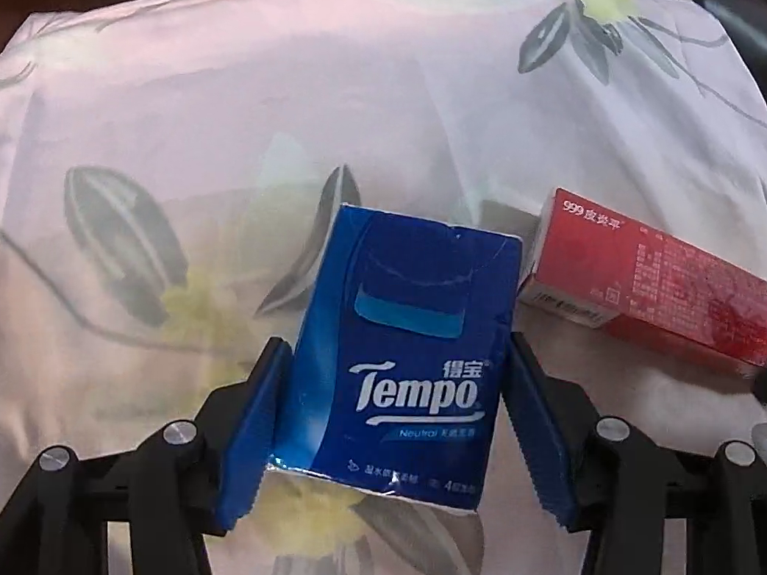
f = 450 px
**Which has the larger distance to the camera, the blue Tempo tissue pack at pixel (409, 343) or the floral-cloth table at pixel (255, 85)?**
The floral-cloth table

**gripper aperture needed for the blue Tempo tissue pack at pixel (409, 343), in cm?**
About 5.2 cm

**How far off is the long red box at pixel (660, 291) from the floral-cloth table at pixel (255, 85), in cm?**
About 19.3 cm

